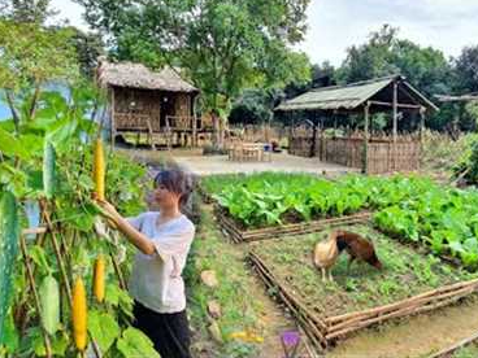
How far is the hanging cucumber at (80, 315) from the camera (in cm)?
68.4
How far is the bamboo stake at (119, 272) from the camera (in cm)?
104.7
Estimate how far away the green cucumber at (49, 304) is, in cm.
64.4
